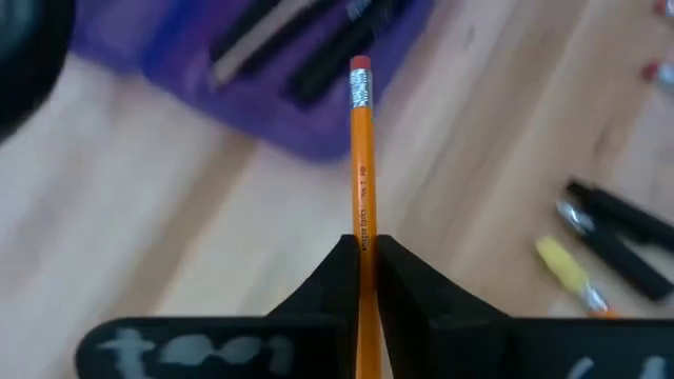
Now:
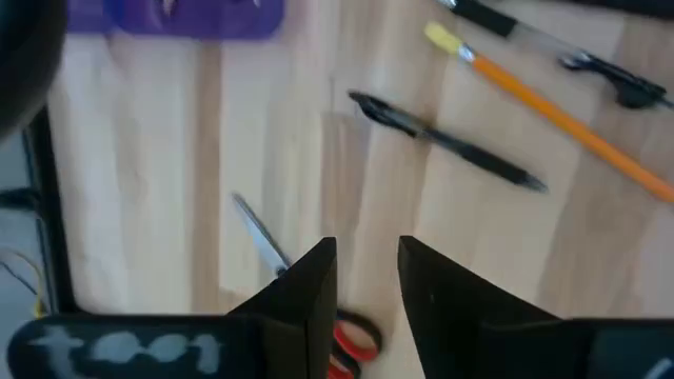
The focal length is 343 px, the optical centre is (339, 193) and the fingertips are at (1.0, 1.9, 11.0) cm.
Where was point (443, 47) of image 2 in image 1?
[559, 274]
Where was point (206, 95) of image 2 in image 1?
[201, 198]
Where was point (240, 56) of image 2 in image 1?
[278, 166]
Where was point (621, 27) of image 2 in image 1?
out of view
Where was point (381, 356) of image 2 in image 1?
out of view
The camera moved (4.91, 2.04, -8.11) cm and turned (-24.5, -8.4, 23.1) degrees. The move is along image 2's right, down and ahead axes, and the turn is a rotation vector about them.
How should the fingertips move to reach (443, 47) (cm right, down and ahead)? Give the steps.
In image 1: (559, 274)
Lens distortion: small
Without the rotation = (559, 274) rotated by (24.5, 8.4, -23.1) degrees = (637, 8)
Parallax in x = 637 - 443 = 194 px
Pixels from centre = 637 - 339 = 298 px
Depth = (focal length · move right - pixels from centre · move ahead) / parallax = (343 · 4.91 - 298 · (-8.11)) / 194 = (1684.13 - (-2416.78)) / 194 = 4100.91 / 194 = 21.1 cm
Right of the camera = (x - centre x) · depth / focal length = (443 - 339) · 21.1 / 343 = 6.4 cm
Down from the camera = (y - centre y) · depth / focal length = (47 - 193) · 21.1 / 343 = -9.0 cm
From the fingertips = (right, down, depth) - fingertips = (6.4, -9.0, 21.1) - (1.0, 1.9, 11.0) = (5.4, -10.9, 10.1) cm
Is that point where the fingertips would close? no
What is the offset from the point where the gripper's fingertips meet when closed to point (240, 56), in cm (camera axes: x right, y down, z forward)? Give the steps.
In image 1: (278, 166)
Lens distortion: small
Without the rotation = (278, 166) rotated by (24.5, 8.4, -23.1) degrees = (286, 30)
Parallax in x = 286 - 240 = 46 px
Pixels from centre = 286 - 339 = -53 px
Depth = (focal length · move right - pixels from centre · move ahead) / parallax = (343 · 4.91 - (-53) · (-8.11)) / 46 = (1684.13 - 429.83) / 46 = 1254.3 / 46 = 27.3 cm
Right of the camera = (x - centre x) · depth / focal length = (240 - 339) · 27.3 / 343 = -7.9 cm
Down from the camera = (y - centre y) · depth / focal length = (56 - 193) · 27.3 / 343 = -10.9 cm
From the fingertips = (right, down, depth) - fingertips = (-7.9, -10.9, 27.3) - (1.0, 1.9, 11.0) = (-8.9, -12.8, 16.3) cm
Is that point where the fingertips would close? no
